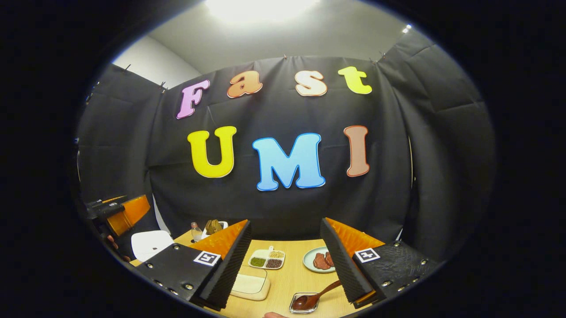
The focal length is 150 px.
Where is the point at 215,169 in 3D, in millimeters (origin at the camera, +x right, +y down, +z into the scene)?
(-388, 52, 731)

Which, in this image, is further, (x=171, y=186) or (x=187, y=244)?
(x=171, y=186)

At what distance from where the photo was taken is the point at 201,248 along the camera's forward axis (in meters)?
0.072

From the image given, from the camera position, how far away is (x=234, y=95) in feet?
2.479

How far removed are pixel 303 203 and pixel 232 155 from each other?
0.482 m

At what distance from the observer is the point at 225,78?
0.765 meters

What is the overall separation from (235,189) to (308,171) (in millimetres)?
408

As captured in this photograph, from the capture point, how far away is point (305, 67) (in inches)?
29.27

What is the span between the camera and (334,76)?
2.367ft

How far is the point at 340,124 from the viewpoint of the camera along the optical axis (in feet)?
2.341

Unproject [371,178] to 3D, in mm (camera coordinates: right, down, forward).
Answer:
(498, 111, 699)

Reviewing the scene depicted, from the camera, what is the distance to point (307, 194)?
2.359ft

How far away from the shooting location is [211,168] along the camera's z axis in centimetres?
73.2

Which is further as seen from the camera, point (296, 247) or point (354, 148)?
point (354, 148)

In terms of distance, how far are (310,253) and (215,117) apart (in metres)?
0.990

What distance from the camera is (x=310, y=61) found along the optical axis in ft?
2.439

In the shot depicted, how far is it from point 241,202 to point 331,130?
67.1 centimetres

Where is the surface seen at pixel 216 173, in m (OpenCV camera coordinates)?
(-0.383, 0.075, 0.731)

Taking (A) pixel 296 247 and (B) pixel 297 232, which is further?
(B) pixel 297 232

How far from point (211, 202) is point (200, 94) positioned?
2.708ft

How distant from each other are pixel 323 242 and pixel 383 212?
40.9cm
